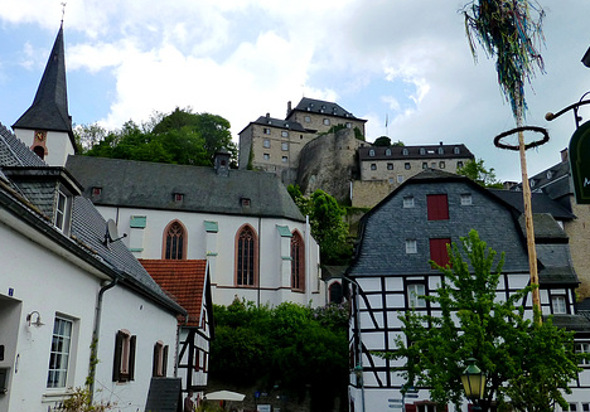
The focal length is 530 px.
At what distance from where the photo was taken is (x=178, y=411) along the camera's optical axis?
48.9ft

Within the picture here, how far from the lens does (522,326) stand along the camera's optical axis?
1281cm

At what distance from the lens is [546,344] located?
12608mm

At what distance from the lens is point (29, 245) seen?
7479mm

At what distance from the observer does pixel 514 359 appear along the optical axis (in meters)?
12.8

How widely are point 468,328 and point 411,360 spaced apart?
91.2 inches

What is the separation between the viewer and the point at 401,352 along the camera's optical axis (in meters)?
14.0

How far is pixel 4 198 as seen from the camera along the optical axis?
6220mm

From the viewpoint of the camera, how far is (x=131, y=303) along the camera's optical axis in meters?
12.1

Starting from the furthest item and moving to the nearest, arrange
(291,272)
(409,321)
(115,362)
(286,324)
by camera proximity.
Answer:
(291,272) → (286,324) → (409,321) → (115,362)

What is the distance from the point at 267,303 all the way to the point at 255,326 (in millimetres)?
7502

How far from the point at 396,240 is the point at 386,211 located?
1.36 m

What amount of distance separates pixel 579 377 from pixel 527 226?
330 inches

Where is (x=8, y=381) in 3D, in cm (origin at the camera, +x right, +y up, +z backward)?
(-384, -235, -701)

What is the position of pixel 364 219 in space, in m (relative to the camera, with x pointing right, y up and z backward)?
(2.90, -0.58, -22.26)

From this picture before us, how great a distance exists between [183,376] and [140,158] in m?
40.5

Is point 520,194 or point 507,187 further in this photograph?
point 507,187

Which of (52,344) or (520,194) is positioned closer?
(52,344)

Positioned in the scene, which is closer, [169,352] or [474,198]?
[169,352]

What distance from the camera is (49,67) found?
119 ft

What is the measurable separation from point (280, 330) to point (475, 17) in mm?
23912

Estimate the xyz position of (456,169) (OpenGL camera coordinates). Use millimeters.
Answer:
(22900, 5149, -76381)

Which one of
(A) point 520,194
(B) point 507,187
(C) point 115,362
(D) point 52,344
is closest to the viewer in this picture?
(D) point 52,344
